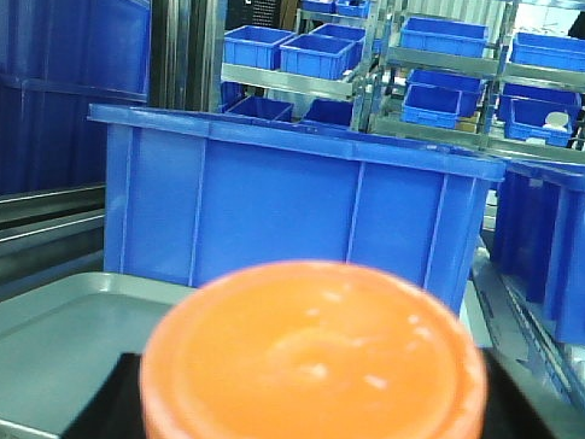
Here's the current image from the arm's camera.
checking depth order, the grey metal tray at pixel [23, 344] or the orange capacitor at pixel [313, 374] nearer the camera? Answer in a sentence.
The nearer one is the orange capacitor.

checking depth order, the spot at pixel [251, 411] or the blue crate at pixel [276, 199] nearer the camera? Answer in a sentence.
The nearer one is the spot at pixel [251, 411].

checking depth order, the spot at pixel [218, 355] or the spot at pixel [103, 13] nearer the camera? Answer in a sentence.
The nearer one is the spot at pixel [218, 355].

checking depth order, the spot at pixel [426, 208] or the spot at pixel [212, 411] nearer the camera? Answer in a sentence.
The nearer one is the spot at pixel [212, 411].

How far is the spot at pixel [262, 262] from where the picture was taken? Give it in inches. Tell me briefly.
Maybe 21.1 inches.

